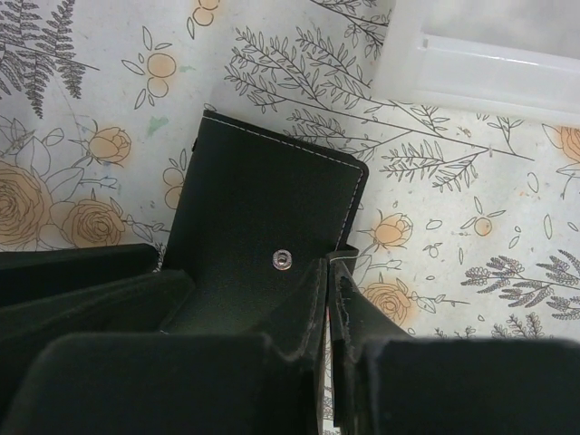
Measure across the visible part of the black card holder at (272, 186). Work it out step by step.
Real span: about 6.8 cm
Opposite edges: (175, 218), (324, 257)
Apparent span = sqrt((324 - 175)^2 + (257 - 218)^2) = 154 px
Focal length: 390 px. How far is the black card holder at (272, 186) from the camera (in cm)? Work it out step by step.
Distance = focal length * real span / apparent span = 390 * 6.8 / 154 = 17.2 cm
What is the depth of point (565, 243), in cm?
20.2
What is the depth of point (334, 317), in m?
0.091
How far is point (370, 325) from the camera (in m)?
0.085
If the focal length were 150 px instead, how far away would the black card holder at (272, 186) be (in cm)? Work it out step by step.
Distance = focal length * real span / apparent span = 150 * 6.8 / 154 = 6.6 cm
